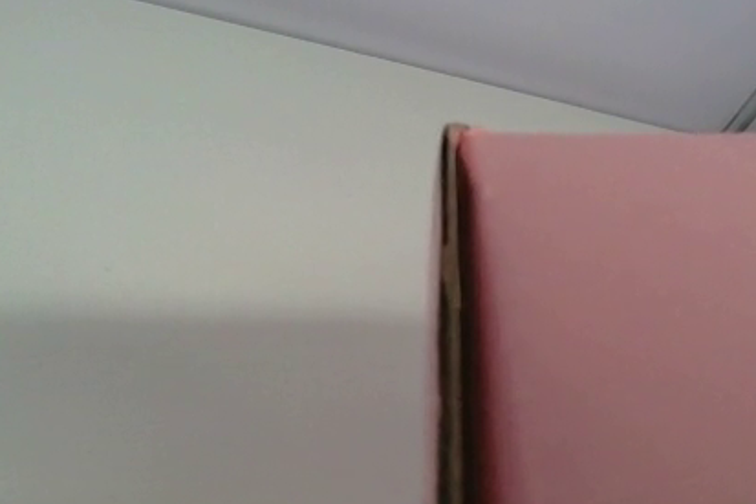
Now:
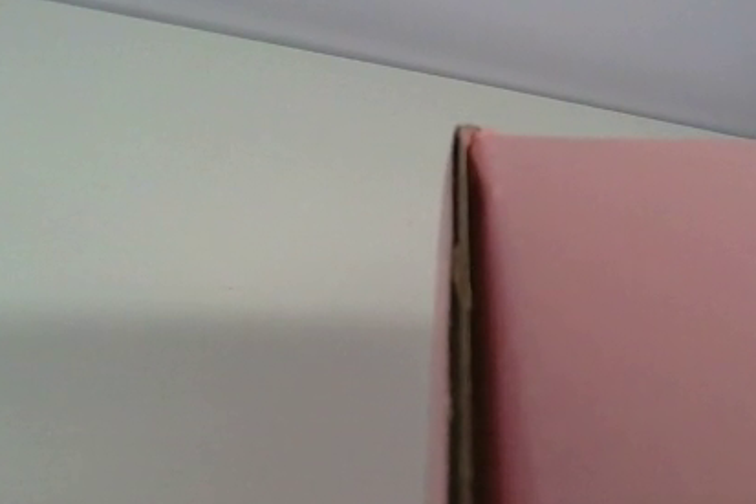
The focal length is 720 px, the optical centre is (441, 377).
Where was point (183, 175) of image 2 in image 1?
[57, 145]
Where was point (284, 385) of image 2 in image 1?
[164, 379]
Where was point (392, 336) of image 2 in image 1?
[292, 325]
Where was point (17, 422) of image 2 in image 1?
out of view
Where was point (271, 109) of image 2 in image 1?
[166, 78]
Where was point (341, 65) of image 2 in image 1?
[248, 36]
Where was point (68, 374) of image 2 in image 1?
out of view
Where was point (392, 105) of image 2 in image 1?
[303, 80]
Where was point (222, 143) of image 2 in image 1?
[106, 113]
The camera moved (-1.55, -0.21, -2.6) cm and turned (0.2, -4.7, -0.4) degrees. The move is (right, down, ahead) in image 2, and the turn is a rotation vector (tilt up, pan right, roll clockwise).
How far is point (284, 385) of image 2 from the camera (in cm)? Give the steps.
Match in image 1: (164, 379)
Lens distortion: small
With the camera's turn undone = (164, 379) rotated by (-0.2, 4.7, 0.4) degrees = (230, 380)
Parallax in x = 230 − 284 = -54 px
Pixels from centre = 230 − 441 = -211 px
Depth = (focal length × move right − pixels from centre × move ahead) ÷ parallax = (720 × (-1.55) − (-211) × (-2.6)) ÷ (-54) = (-1116 − 548.6) ÷ (-54) = -1664.6 ÷ (-54) = 30.8 cm
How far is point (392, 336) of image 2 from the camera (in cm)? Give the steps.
Match in image 1: (292, 325)
Lens distortion: small
With the camera's turn undone = (292, 325) rotated by (-0.2, 4.7, 0.4) degrees = (353, 327)
Parallax in x = 353 − 392 = -39 px
Pixels from centre = 353 − 441 = -88 px
Depth = (focal length × move right − pixels from centre × move ahead) ÷ parallax = (720 × (-1.55) − (-88) × (-2.6)) ÷ (-39) = (-1116 − 228.8) ÷ (-39) = -1344.8 ÷ (-39) = 34.5 cm
